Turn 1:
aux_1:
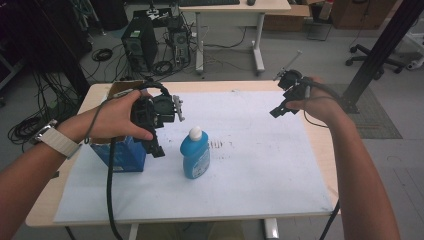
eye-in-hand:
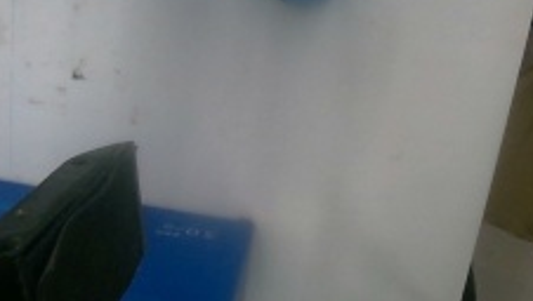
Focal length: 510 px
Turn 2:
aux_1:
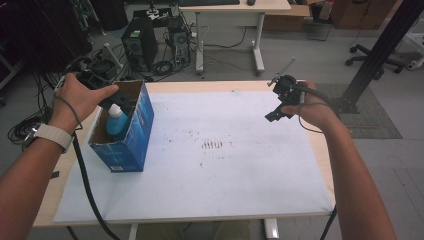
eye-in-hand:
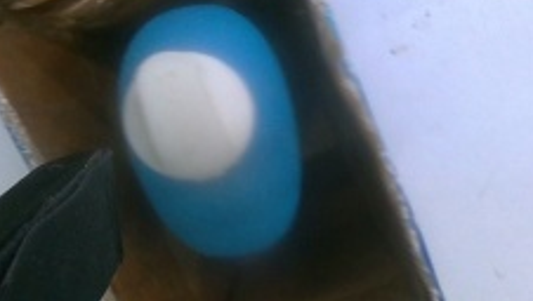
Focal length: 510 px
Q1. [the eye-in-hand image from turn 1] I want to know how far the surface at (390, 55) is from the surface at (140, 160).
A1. 165 mm

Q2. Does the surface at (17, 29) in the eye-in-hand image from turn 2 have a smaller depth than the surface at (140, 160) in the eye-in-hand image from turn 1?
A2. yes

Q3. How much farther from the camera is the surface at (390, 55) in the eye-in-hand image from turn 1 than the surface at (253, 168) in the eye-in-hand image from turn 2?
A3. 153 mm

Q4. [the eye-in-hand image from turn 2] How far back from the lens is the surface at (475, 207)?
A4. 325 mm

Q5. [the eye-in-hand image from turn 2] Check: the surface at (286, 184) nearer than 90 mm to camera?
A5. no

